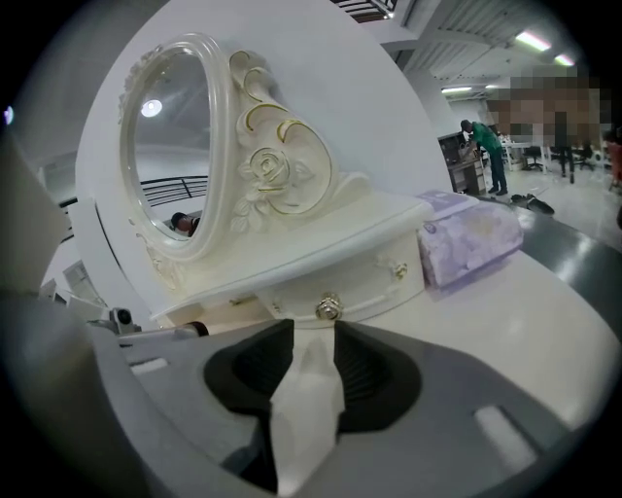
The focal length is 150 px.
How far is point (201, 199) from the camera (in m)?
4.48
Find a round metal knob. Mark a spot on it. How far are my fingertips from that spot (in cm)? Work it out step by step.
Where the fingertips would meet: at (303, 318), depth ≈ 10.7 cm
Round metal knob: at (328, 308), depth ≈ 12.5 cm
Forward = object depth - fingertip depth = 12.5 - 10.7 = 1.8 cm
Right of the fingertips ≈ 2.2 cm
Down from the fingertips ≈ 0.0 cm
Straight-line distance = √(forward² + right² + down²) = √(1.8² + 2.2² + 0.0²) = 2.8 cm
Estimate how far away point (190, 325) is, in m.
0.09
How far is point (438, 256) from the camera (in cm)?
9.8
